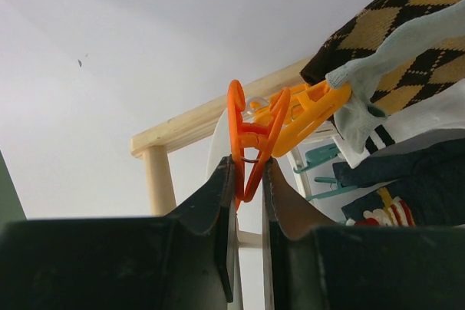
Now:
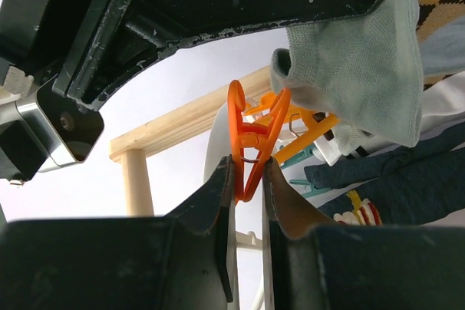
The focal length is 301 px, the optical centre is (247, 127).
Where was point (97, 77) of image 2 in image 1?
moved
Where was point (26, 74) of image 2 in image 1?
moved
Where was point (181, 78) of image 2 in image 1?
[200, 72]
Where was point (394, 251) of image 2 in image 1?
on the gripper
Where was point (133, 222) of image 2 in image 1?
on the gripper
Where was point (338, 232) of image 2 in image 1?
on the gripper
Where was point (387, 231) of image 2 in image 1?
on the gripper
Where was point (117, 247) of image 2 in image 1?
on the gripper
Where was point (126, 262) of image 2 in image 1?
on the gripper
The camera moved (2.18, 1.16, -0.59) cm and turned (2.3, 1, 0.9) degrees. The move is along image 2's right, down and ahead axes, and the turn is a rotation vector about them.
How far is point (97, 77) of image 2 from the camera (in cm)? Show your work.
In image 1: it moved, so can't triangulate
Estimated depth ≈ 10.8 cm
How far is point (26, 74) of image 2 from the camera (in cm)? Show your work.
In image 1: it moved, so can't triangulate
Estimated depth ≈ 9.7 cm
